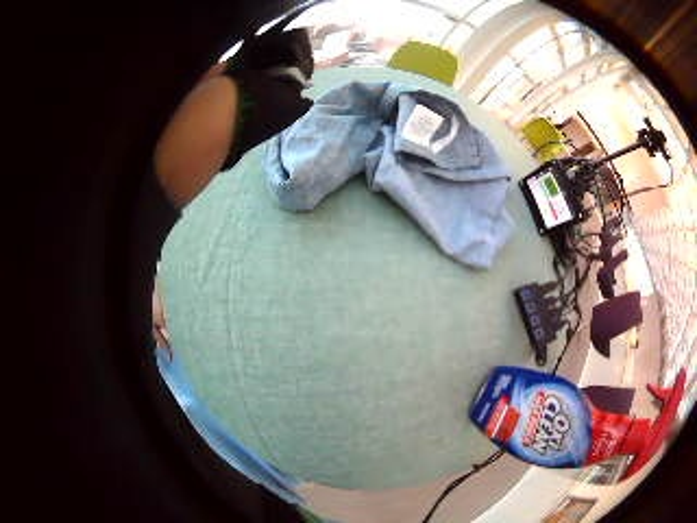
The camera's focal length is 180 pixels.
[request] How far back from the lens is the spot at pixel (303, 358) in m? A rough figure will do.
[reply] 0.12m.
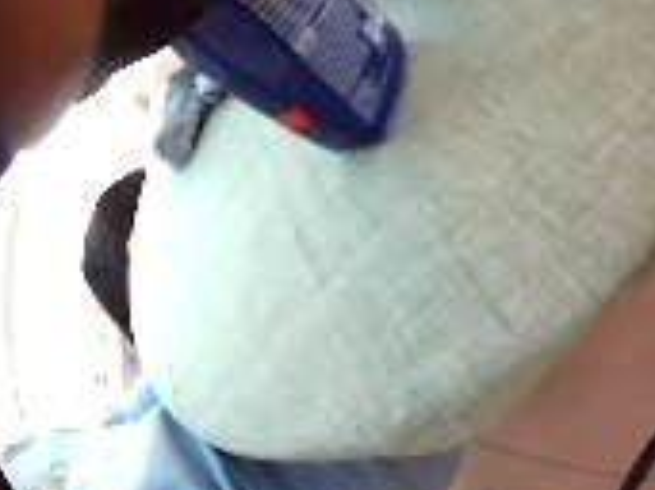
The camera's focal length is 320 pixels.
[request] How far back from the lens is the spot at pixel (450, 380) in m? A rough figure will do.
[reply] 0.09m.
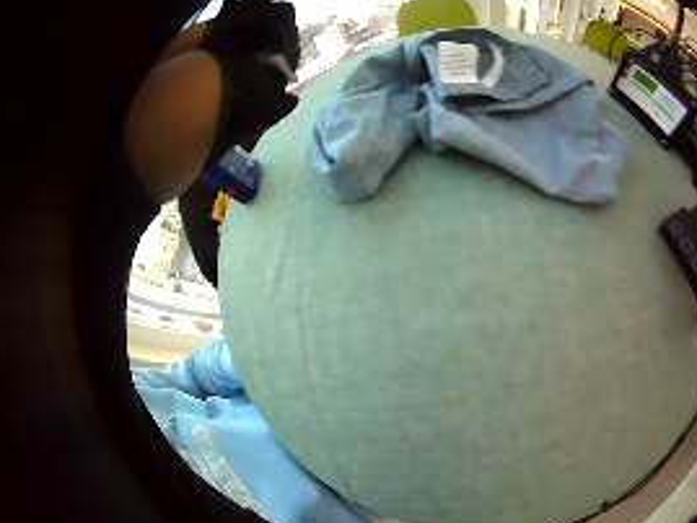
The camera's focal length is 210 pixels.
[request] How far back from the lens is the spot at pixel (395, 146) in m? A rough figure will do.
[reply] 0.16m.
